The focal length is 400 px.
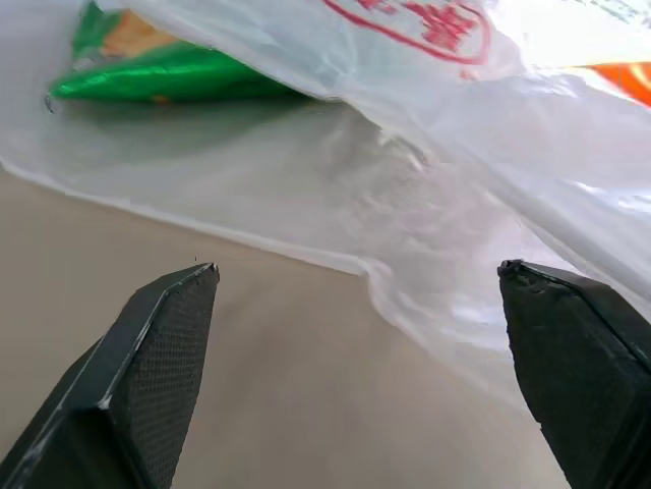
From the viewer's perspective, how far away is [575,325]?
0.225 ft

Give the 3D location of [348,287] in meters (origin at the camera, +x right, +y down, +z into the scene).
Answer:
(0.010, 0.015, 0.142)

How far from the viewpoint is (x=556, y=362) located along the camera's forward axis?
0.239 feet

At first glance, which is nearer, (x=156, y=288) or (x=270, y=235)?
(x=156, y=288)

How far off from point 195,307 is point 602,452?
7.6 centimetres

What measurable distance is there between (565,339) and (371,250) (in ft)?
0.292

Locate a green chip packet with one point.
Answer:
[173,75]

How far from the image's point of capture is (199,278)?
0.287 ft

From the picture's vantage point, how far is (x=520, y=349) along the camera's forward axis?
0.087 meters

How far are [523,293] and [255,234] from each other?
9.5cm

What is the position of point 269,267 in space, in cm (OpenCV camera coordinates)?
(-1.8, 0.8, 14.2)

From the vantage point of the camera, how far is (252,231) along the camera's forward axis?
152mm

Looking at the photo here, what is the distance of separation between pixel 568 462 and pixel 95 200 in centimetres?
15.8

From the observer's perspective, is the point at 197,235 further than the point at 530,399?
Yes

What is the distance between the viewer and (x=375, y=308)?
0.138 meters

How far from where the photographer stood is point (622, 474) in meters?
0.059

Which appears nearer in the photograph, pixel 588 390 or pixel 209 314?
pixel 588 390

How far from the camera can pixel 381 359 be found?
0.124m
